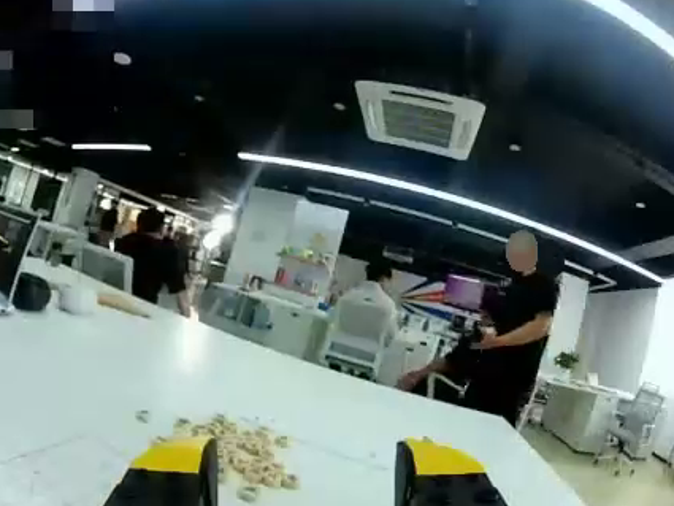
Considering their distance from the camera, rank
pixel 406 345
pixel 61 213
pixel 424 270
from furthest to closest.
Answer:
pixel 424 270 → pixel 61 213 → pixel 406 345

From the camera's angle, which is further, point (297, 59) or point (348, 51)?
point (297, 59)

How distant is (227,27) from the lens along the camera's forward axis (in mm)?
1940

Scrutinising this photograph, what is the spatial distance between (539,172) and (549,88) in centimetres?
122.3

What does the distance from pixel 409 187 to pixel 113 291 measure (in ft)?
12.041

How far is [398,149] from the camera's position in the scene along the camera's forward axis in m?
3.357

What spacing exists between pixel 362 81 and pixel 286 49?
621mm

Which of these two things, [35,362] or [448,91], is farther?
[448,91]

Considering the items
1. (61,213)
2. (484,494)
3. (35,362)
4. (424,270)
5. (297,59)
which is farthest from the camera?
(424,270)

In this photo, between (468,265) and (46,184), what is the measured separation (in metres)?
7.277

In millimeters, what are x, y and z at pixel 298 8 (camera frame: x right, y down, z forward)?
(-192, -1552, 1697)

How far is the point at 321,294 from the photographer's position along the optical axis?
13.804 ft

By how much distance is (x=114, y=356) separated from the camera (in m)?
0.604

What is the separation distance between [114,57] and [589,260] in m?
7.374

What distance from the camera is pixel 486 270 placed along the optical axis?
5659 mm

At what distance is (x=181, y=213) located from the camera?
4.673 meters

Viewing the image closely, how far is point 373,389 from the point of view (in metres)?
1.000

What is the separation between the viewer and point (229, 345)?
105.2 cm

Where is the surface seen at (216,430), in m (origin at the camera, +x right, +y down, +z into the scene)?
(-0.188, 0.280, 0.453)

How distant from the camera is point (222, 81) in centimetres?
267.5

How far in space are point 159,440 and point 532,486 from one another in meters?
0.710

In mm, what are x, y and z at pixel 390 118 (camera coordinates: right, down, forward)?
(442, -1077, 2509)
